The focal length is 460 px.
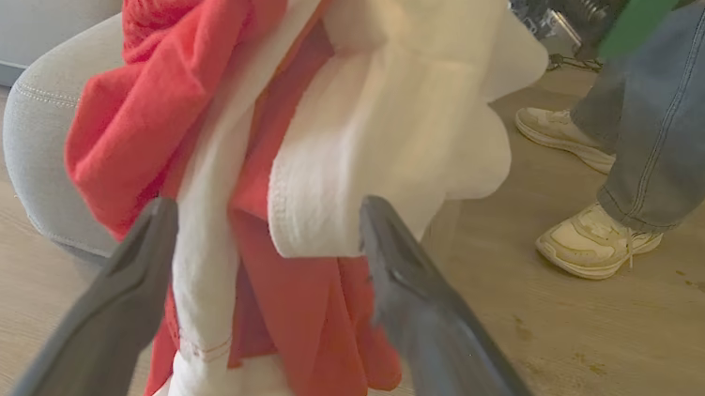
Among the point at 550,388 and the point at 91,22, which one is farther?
the point at 91,22

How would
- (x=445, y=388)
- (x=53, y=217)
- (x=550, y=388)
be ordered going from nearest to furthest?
(x=445, y=388) < (x=53, y=217) < (x=550, y=388)

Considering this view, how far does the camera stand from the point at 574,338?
30.59 inches

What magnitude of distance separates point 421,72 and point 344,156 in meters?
0.04

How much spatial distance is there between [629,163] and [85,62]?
856 mm

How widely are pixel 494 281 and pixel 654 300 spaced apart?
27.2 cm

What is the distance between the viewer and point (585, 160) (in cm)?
115.9

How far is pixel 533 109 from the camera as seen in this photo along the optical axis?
124.1 cm

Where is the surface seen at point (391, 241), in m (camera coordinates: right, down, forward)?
(0.007, 0.008, 0.094)

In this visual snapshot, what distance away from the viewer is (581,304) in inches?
32.74

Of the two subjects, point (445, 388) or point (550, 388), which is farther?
point (550, 388)

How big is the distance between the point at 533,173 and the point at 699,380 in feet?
1.59

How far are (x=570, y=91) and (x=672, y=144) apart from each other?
0.73 meters

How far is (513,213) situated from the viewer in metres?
0.99

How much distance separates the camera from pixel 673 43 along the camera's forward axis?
0.73m

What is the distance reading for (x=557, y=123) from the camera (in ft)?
3.87

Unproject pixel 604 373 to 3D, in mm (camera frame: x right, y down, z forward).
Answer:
(358, 251, 741)

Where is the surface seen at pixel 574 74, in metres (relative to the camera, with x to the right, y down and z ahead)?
(0.676, -0.385, 1.502)

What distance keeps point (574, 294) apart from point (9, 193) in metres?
1.04

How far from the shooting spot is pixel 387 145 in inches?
5.49

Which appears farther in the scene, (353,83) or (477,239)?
(477,239)

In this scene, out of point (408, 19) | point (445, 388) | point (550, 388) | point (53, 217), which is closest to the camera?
point (445, 388)

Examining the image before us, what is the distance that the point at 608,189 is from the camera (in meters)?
0.88
